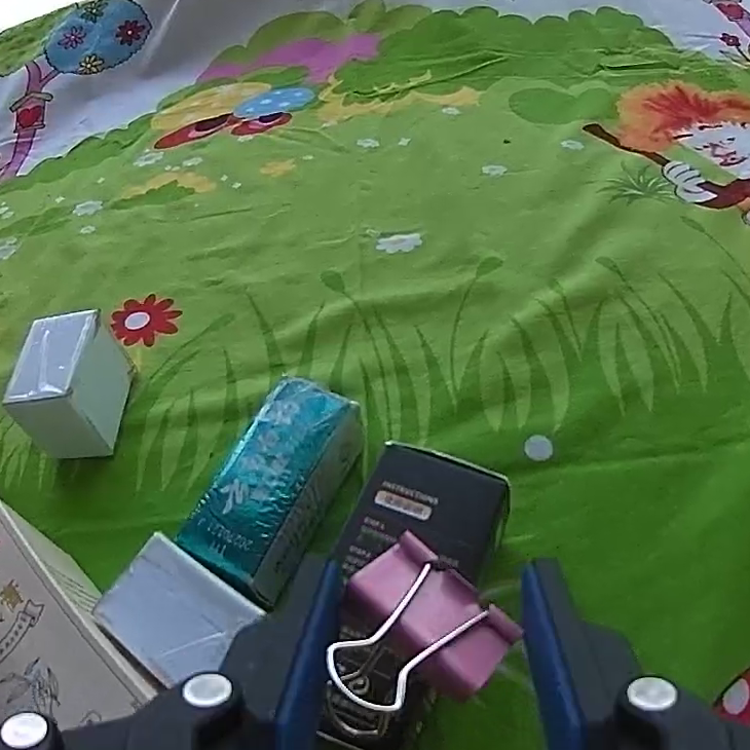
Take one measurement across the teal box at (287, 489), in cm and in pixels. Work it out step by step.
Actual span ≈ 3.7 cm
Opposite edges: (229, 452), (324, 513)
Span in pixels = √((324 - 229)² + (513 - 452)²) = 113 px
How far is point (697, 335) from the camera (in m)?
0.248
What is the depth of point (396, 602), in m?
0.127
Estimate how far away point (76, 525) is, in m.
0.214
